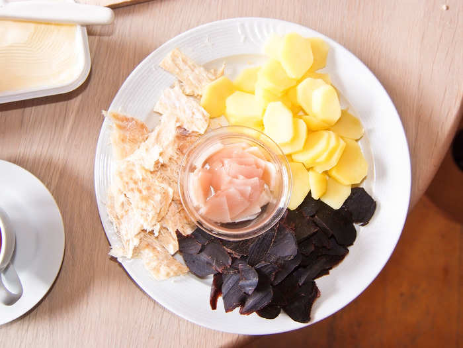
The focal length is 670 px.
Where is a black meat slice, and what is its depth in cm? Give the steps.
Location: (317, 268)
Edge pixels: (297, 278), (342, 256)
Size in the image = √((342 - 297)² + (278 - 256)²) = 50 px
Actual size ≈ 4.4 cm
Distance = focal length × actual size / size in the image = 670 × 4.4 / 50 = 59.0 cm
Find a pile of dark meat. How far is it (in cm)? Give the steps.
Location: (278, 257)
Edge pixels: (211, 289), (374, 211)
Size in the image = √((374 - 211)² + (289 - 211)²) = 181 px
Actual size ≈ 15.5 cm
Distance = focal length × actual size / size in the image = 670 × 15.5 / 181 = 57.4 cm
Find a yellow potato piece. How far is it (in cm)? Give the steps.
Location: (298, 184)
Edge pixels: (296, 207), (300, 163)
Size in the image = √((300 - 296)² + (207 - 163)²) = 44 px
Actual size ≈ 3.9 cm
Distance = focal length × actual size / size in the image = 670 × 3.9 / 44 = 59.4 cm
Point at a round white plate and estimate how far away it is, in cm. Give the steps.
Location: (375, 148)
Edge pixels: (171, 39), (372, 304)
Size in the image = √((372 - 171)² + (304 - 39)²) = 333 px
Actual size ≈ 29.2 cm
Distance = focal length × actual size / size in the image = 670 × 29.2 / 333 = 58.8 cm
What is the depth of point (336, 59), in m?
0.589
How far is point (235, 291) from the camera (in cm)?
56.4
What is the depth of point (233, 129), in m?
0.582
